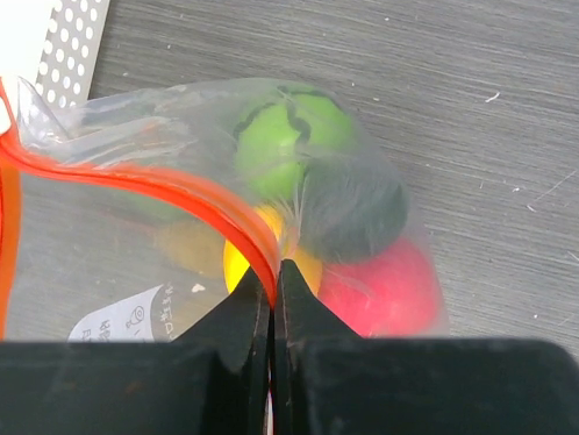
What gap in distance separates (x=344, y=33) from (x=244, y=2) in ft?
0.28

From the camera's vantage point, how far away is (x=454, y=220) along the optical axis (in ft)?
1.15

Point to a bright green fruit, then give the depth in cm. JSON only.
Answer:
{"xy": [286, 138], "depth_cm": 35.7}

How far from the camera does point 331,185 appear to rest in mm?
352

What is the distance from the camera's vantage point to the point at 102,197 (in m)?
0.37

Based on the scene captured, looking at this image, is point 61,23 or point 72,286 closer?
point 61,23

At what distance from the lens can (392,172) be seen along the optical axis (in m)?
0.35

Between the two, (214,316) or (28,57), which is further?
(28,57)

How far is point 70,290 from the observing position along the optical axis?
0.37 m

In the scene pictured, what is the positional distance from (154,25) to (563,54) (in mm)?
323

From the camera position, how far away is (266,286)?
11.6cm

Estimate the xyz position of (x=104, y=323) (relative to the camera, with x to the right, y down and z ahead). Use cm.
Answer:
(-14.8, 8.5, 36.1)

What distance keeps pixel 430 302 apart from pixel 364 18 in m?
0.23

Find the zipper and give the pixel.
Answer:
[133,171]

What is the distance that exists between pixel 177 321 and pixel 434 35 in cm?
30.0

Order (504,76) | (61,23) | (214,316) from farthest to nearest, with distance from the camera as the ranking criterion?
1. (504,76)
2. (61,23)
3. (214,316)

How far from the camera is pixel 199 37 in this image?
0.37m

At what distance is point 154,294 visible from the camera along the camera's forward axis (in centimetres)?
36.2

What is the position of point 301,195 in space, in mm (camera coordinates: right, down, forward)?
(9, -16, 350)
